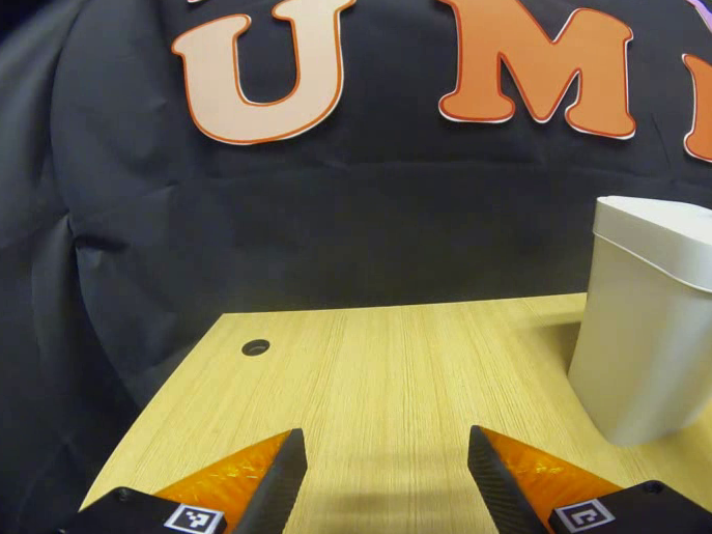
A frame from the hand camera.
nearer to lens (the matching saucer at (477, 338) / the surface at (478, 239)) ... no matching saucer visible
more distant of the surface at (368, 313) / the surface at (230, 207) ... the surface at (368, 313)
